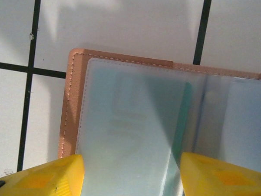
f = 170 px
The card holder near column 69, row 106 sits 0.098m from the camera.
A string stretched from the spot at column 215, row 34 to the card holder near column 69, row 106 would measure 0.090m.
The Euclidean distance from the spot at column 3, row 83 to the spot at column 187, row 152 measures 0.121m.
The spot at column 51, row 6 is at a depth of 0.104m.
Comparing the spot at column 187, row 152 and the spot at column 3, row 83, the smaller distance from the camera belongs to the spot at column 187, row 152.
